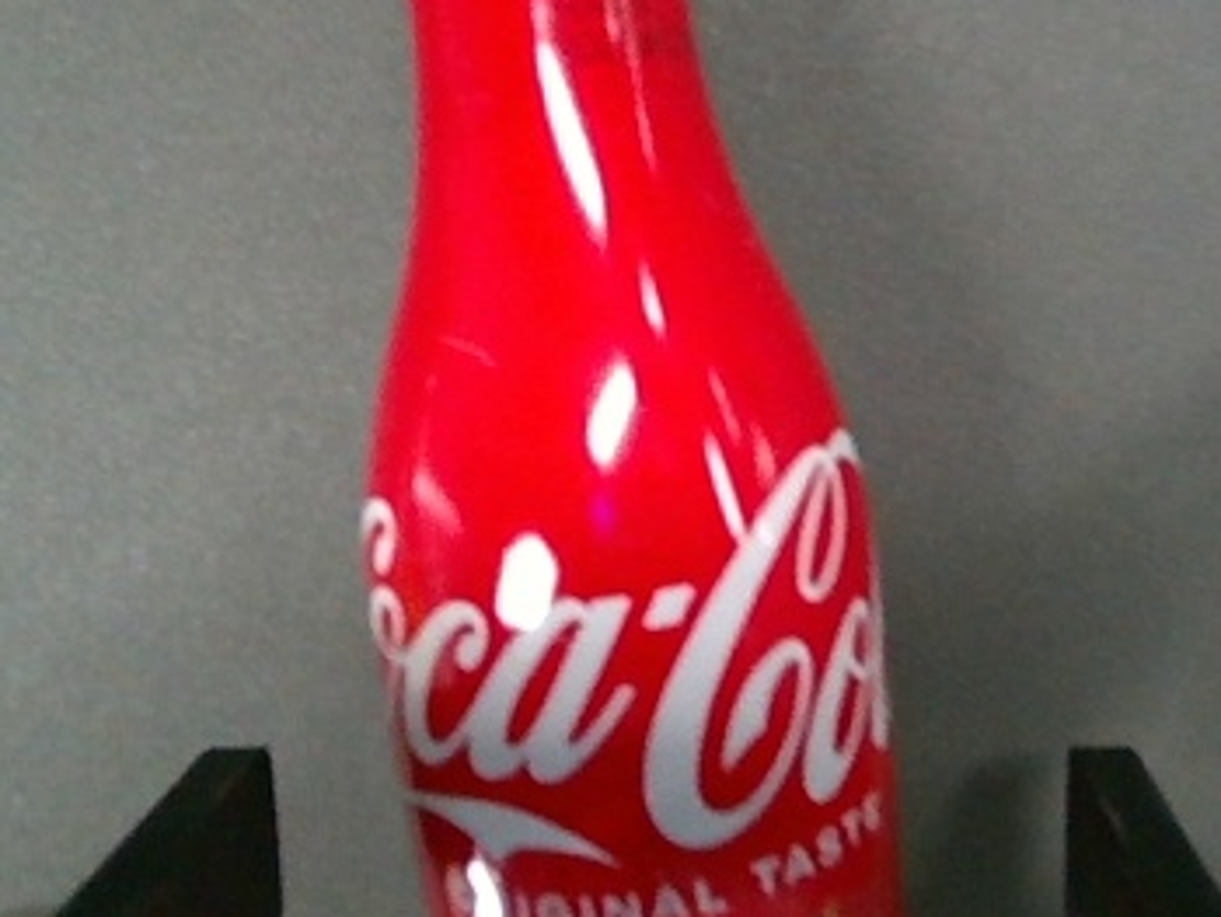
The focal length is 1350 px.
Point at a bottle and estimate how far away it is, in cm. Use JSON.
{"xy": [612, 521], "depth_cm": 11.5}
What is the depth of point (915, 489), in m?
0.165
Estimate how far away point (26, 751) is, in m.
0.173
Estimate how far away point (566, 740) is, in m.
0.116
